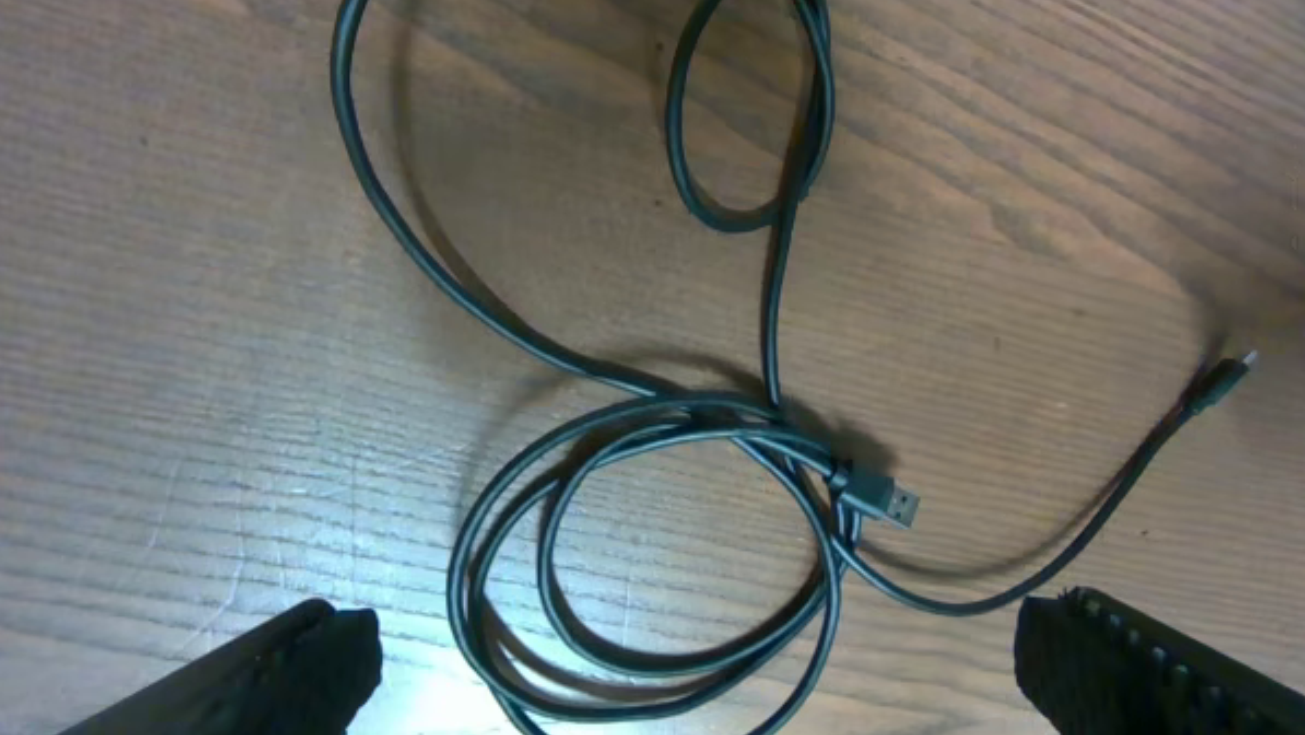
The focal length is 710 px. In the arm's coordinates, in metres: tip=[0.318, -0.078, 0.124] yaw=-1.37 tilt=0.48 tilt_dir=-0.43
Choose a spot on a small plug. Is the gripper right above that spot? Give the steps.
Small plug: pixel (1218, 381)
Where the gripper would land: (568, 458)
Offset right in the image: about 0.261 m
Offset up in the image: about 0.021 m
Image right, in the arm's axes = (cos(yaw), sin(yaw)) = (cos(-1.37), sin(-1.37)) = (0.199, -0.980)
Image up, in the arm's axes = (-sin(yaw), cos(yaw)) = (0.980, 0.199)
Move = offset right * image right + offset up * image up = 0.261 * (0.199, -0.980) + 0.021 * (0.980, 0.199) = (0.073, -0.252) m
Goal = tip + move = (0.318, -0.078) + (0.073, -0.252) = (0.391, -0.330) m
Length of the move = sqrt(0.073^2 + (-0.252)^2) = 0.262 m
Lined up (within 0.02 m)? 0.262 >= 0.02, so no
